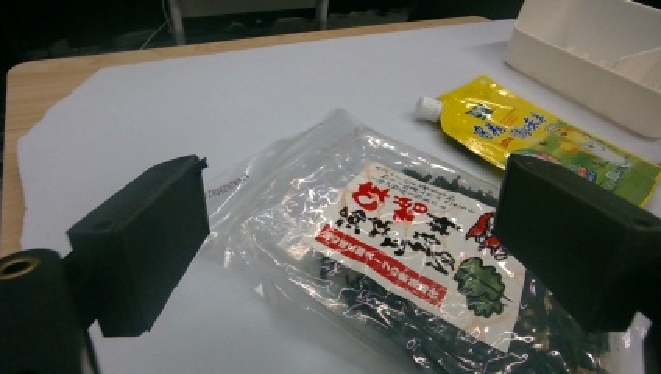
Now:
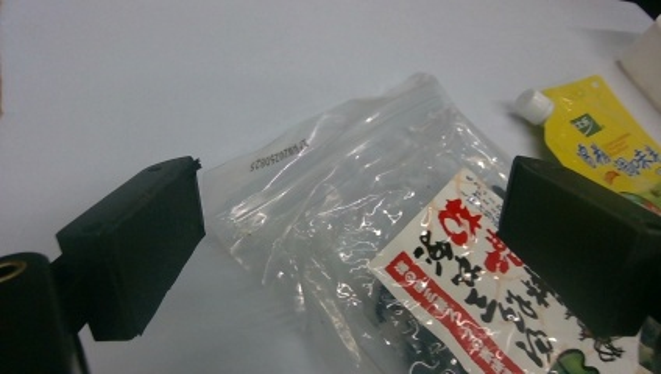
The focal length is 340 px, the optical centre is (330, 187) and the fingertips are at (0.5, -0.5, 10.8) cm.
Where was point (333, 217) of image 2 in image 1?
[270, 216]
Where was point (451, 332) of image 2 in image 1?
[372, 267]
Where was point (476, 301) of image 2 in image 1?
[389, 243]
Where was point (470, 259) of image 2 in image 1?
[381, 217]
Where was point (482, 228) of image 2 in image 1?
[390, 196]
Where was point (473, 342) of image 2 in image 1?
[390, 270]
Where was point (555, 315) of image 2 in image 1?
[456, 239]
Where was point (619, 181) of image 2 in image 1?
[514, 143]
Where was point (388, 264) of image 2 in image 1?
[317, 234]
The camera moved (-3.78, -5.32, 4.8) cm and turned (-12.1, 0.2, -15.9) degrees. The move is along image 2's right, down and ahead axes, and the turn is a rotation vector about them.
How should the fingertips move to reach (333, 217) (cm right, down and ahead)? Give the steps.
Match in image 1: (270, 216)
Lens distortion: small
With the camera's turn undone = (270, 216) rotated by (12.1, -0.2, 15.9) degrees = (273, 127)
Shift in y = 127 - 217 = -90 px
Pixels from centre = 127 - 187 = -60 px
Depth = (focal length * move down - pixels from centre * move ahead) / shift = (340 * (-5.32) - (-60) * 4.8) / (-90) = (-1808.8 - (-288)) / (-90) = -1520.8 / (-90) = 16.9 cm
Right of the camera = (x - centre x) * depth / focal length = (333 - 330) * 16.9 / 340 = 0.1 cm
Down from the camera = (y - centre y) * depth / focal length = (217 - 187) * 16.9 / 340 = 1.5 cm
From the fingertips = (right, down, depth) - fingertips = (0.1, 1.5, 16.9) - (0.5, -0.5, 10.8) = (-0.4, 2.0, 6.1) cm
Would the fingertips close on that exact spot? no
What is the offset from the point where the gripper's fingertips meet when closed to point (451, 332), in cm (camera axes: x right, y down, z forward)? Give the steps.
Match in image 1: (372, 267)
Lens distortion: small
With the camera's turn undone = (372, 267) rotated by (12.1, -0.2, 15.9) degrees = (357, 203)
Shift in y = 203 - 332 = -129 px
Pixels from centre = 203 - 187 = 16 px
Depth = (focal length * move down - pixels from centre * move ahead) / shift = (340 * (-5.32) - 16 * 4.8) / (-129) = (-1808.8 - 76.8) / (-129) = -1885.6 / (-129) = 14.6 cm
Right of the camera = (x - centre x) * depth / focal length = (451 - 330) * 14.6 / 340 = 5.2 cm
Down from the camera = (y - centre y) * depth / focal length = (332 - 187) * 14.6 / 340 = 6.2 cm
From the fingertips = (right, down, depth) - fingertips = (5.2, 6.2, 14.6) - (0.5, -0.5, 10.8) = (4.7, 6.7, 3.8) cm
Would the fingertips close on that exact spot? no
